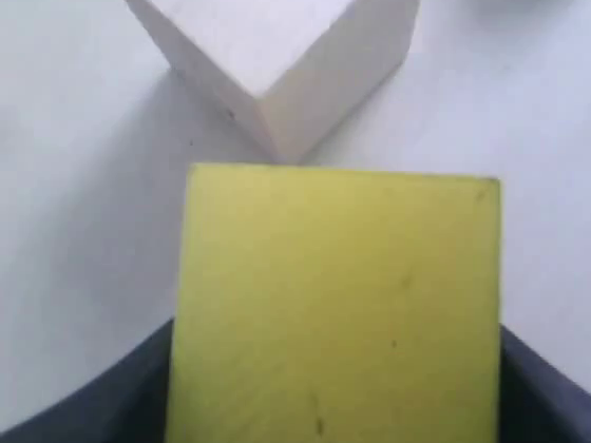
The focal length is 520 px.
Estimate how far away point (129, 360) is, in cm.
8.5
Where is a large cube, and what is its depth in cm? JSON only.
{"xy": [287, 56], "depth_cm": 16.0}
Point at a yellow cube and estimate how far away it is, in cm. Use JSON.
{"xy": [336, 351], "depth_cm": 8.2}
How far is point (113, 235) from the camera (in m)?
0.234
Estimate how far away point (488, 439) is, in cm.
8.2
